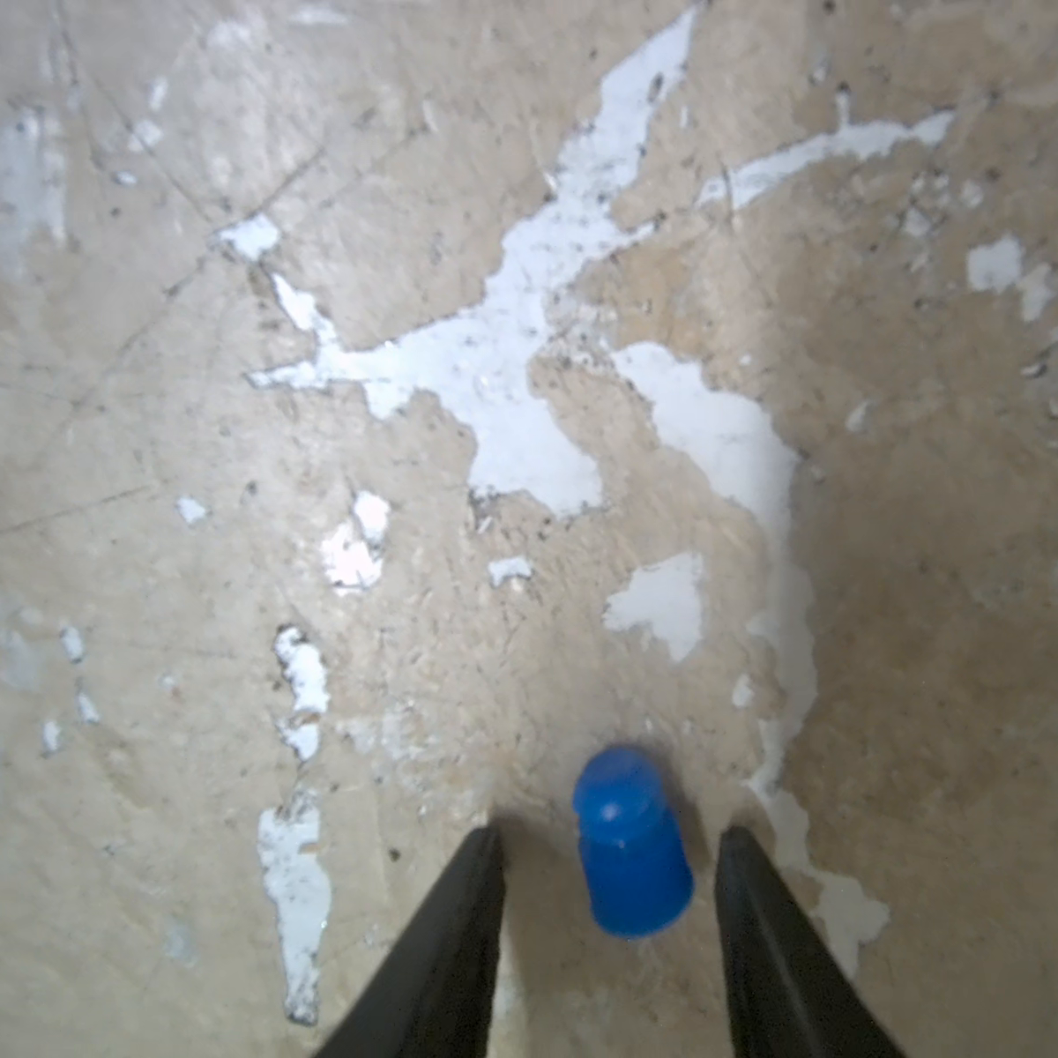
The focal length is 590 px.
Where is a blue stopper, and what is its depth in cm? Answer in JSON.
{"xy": [637, 868], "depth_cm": 8.7}
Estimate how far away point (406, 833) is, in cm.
9.7
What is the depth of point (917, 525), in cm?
9.1
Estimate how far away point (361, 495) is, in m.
0.09
